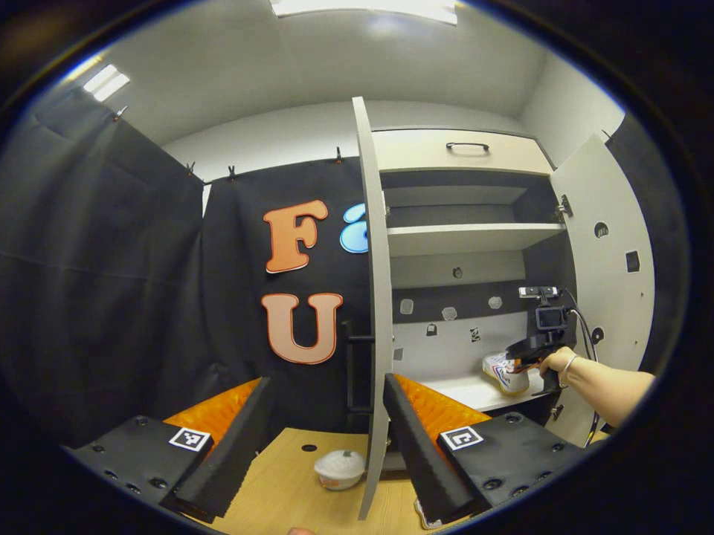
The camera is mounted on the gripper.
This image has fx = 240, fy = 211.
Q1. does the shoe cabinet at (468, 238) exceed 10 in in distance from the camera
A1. Yes.

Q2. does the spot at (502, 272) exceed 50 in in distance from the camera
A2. No.

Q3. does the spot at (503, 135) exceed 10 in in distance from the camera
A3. Yes.

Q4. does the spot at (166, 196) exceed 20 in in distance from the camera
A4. Yes.

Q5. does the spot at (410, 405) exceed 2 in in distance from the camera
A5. Yes.

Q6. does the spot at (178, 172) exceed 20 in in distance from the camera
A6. Yes.

